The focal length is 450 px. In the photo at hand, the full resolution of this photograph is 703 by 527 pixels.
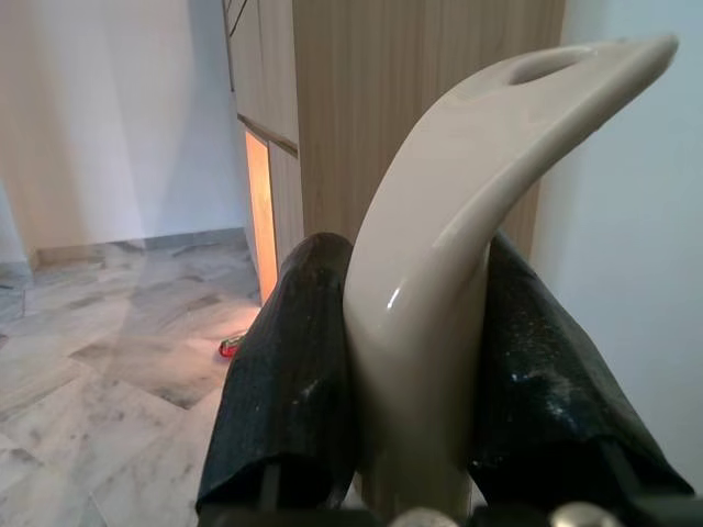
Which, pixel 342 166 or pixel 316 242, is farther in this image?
pixel 342 166

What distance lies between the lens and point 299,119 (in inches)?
25.18

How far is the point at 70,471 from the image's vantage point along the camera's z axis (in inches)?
42.11

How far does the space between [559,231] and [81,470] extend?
120.4 cm

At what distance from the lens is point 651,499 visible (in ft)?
0.200

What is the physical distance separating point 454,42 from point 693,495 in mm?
689

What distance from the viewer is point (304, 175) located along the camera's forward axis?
672 millimetres

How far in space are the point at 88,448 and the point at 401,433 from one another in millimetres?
1354

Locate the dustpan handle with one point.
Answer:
(462,219)

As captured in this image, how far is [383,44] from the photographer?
0.626 metres

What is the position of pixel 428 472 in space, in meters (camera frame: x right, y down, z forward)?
(0.011, 0.031, 0.064)

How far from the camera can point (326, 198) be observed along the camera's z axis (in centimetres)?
69.3

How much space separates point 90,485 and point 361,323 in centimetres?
125.3

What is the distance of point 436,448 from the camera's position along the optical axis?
62 mm

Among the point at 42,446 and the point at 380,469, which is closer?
the point at 380,469

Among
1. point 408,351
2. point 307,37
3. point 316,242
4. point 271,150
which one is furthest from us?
point 271,150

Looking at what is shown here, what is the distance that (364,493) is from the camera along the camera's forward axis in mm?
64

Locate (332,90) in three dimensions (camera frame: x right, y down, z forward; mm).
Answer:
(-25, -239, 634)
